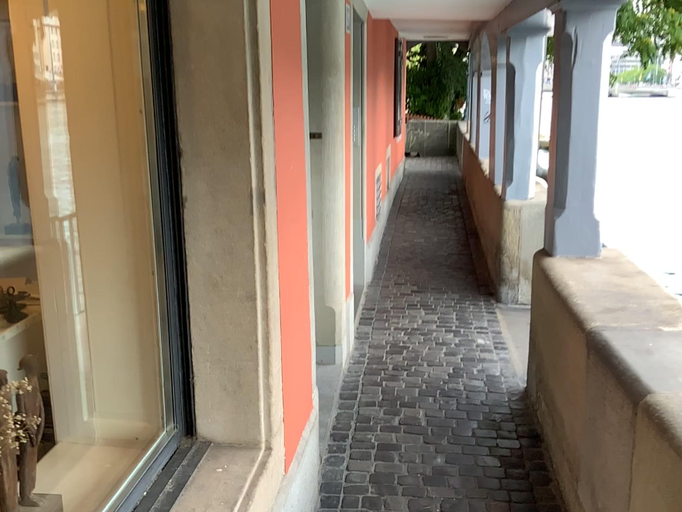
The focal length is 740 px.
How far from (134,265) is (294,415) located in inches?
28.7

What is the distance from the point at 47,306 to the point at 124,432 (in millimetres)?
437

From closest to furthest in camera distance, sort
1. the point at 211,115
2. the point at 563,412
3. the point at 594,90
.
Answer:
the point at 211,115 < the point at 563,412 < the point at 594,90

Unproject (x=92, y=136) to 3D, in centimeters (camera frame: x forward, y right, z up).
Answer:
(199, -66, 32)

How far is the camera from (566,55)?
324 cm

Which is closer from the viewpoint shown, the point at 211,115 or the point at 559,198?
the point at 211,115

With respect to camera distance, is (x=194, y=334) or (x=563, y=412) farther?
(x=563, y=412)

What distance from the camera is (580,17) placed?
314cm

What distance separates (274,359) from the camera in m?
2.03

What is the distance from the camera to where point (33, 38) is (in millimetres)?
1968

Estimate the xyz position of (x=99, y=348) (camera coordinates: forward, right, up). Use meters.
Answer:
(2.14, -0.69, -0.27)

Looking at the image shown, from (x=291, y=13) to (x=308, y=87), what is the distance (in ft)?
3.06

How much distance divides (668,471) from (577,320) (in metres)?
0.93

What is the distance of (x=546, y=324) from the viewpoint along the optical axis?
318cm

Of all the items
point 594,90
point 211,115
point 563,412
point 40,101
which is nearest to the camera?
point 211,115

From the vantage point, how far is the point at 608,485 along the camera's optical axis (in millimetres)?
2098

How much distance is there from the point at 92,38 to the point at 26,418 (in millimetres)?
958

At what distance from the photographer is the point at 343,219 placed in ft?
13.7

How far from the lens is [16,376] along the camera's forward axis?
1660 mm

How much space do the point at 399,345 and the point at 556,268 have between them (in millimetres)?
1516

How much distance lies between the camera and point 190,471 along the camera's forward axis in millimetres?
1898

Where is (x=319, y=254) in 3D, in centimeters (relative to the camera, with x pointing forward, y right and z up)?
(355, -10, 1)

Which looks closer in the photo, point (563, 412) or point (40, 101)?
point (40, 101)
